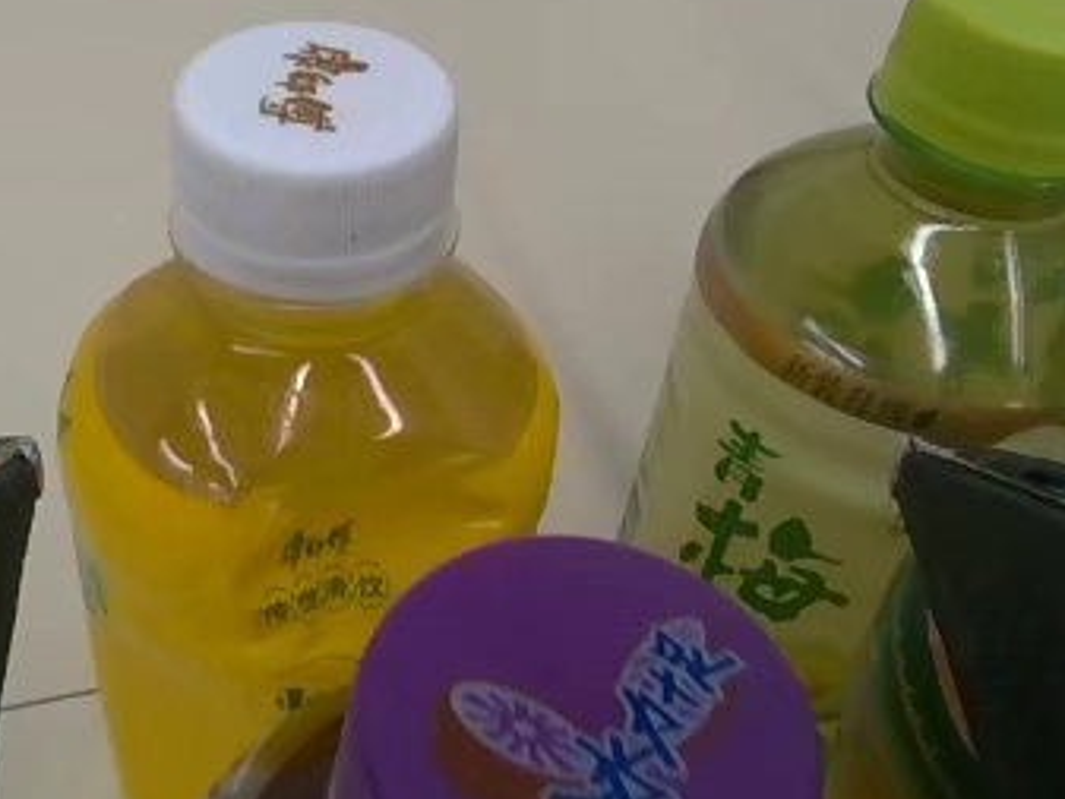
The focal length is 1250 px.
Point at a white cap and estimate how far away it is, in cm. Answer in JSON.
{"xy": [314, 137], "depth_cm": 12.0}
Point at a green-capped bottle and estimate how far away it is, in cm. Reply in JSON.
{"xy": [918, 276], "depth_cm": 15.3}
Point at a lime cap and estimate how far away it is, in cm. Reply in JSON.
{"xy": [1031, 55], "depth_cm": 13.5}
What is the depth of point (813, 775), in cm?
7.1
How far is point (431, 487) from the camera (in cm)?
13.5
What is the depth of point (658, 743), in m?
0.072
